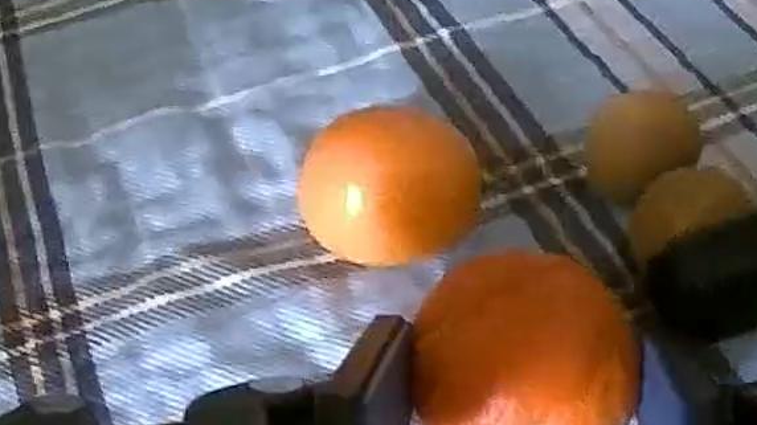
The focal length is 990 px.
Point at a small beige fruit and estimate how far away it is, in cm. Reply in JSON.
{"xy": [642, 133], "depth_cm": 19.8}
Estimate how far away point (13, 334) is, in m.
0.173
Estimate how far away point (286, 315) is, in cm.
18.1
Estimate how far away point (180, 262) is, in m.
0.188
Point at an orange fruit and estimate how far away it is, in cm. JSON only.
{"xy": [524, 354], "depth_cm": 13.8}
